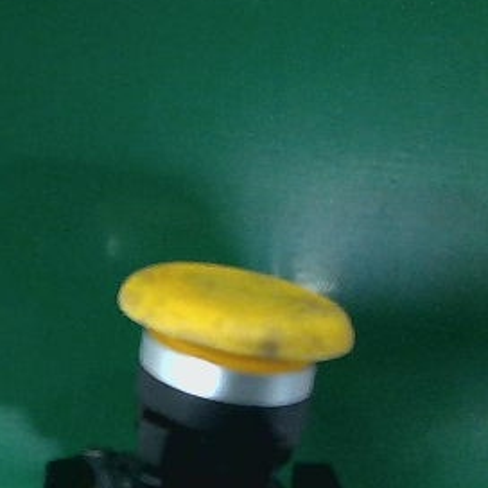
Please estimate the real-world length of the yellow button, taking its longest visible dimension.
4.2cm
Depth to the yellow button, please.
14.2cm
